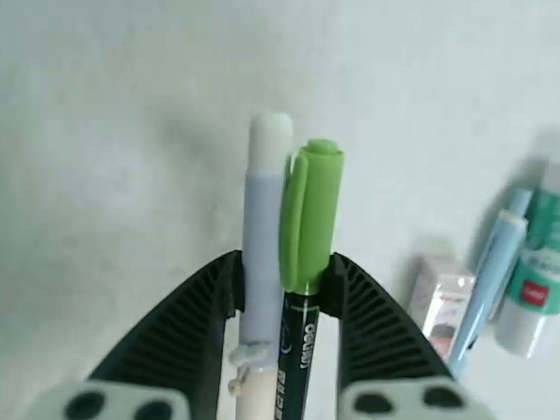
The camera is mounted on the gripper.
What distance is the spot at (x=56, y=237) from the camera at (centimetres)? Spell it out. seventeen centimetres
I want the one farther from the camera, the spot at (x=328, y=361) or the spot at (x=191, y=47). the spot at (x=328, y=361)
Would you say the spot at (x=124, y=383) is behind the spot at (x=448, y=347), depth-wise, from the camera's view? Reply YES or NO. NO
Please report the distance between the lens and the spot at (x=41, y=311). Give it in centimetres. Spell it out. eighteen centimetres
